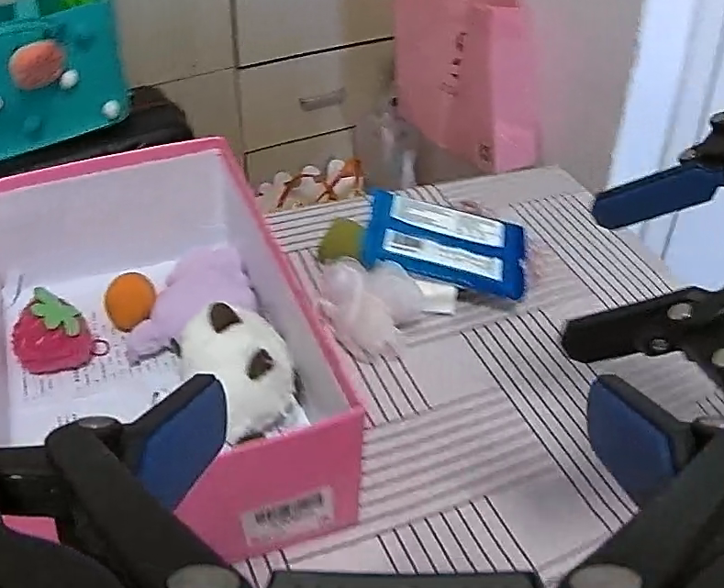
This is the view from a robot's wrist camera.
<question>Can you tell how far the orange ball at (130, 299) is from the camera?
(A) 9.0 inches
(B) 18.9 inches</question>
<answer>(B)</answer>
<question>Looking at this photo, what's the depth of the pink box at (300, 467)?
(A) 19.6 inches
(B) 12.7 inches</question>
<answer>(B)</answer>
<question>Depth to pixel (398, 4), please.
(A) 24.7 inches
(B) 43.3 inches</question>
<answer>(B)</answer>
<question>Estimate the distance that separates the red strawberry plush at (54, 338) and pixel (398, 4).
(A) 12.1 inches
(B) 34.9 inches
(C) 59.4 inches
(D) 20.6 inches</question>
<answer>(B)</answer>
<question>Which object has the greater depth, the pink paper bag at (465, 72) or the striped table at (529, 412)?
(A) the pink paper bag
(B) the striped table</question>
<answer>(A)</answer>
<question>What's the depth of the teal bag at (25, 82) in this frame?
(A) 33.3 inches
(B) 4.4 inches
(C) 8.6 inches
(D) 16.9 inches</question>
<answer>(A)</answer>
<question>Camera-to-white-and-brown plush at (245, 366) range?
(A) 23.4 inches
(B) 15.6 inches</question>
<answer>(B)</answer>
